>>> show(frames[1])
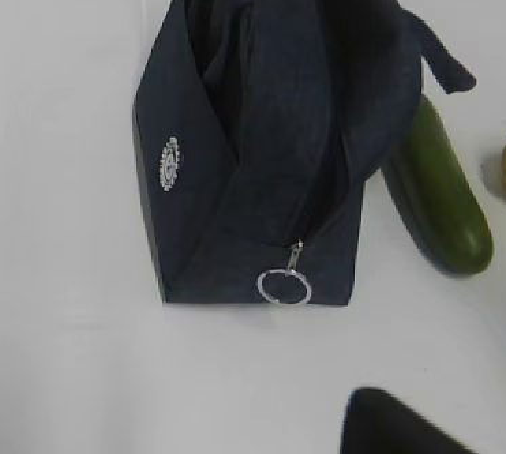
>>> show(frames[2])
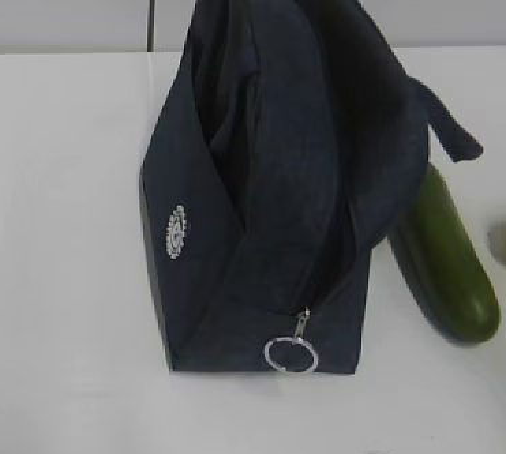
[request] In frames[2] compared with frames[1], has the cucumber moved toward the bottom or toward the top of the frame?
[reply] toward the bottom
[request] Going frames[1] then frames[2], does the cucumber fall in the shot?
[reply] yes
